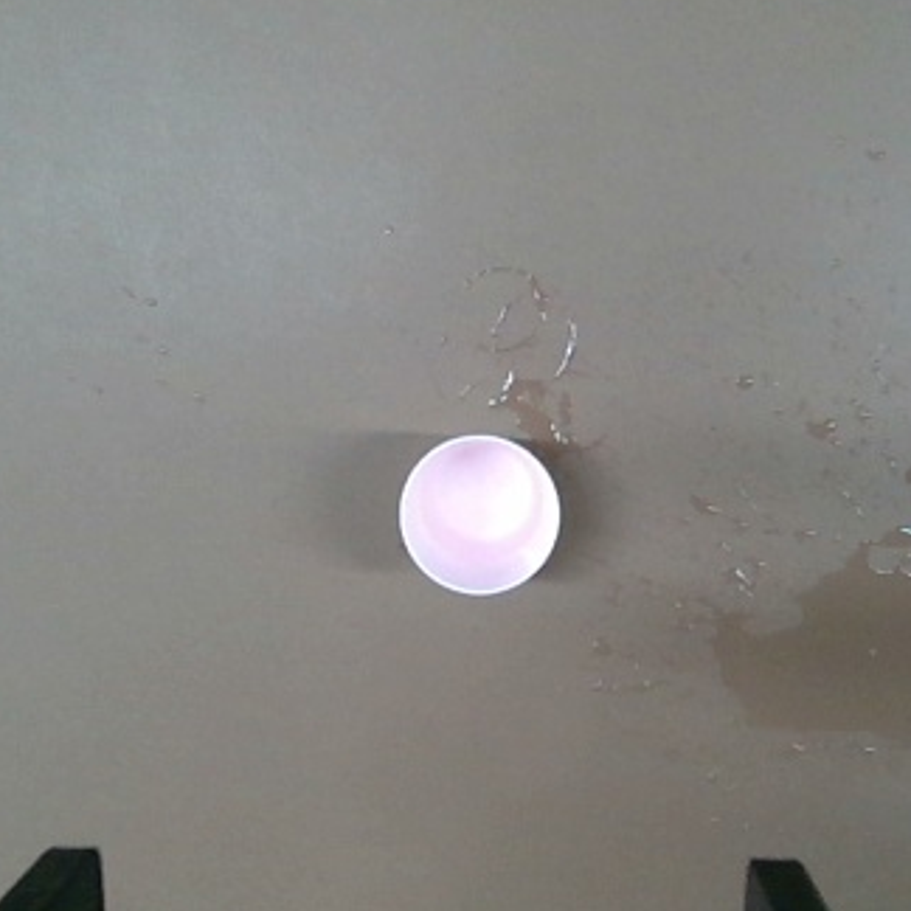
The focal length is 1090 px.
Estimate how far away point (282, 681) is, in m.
0.620
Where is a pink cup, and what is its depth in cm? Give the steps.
Pixel: (476, 507)
Edges: (400, 515), (558, 515)
Span in the image = 558 − 400 = 158 px
True span ≈ 7.7 cm
Distance = focal length × true span / span in the image = 1090 × 7.7 / 158 = 53.1 cm
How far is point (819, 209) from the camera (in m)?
0.574
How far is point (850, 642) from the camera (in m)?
0.614
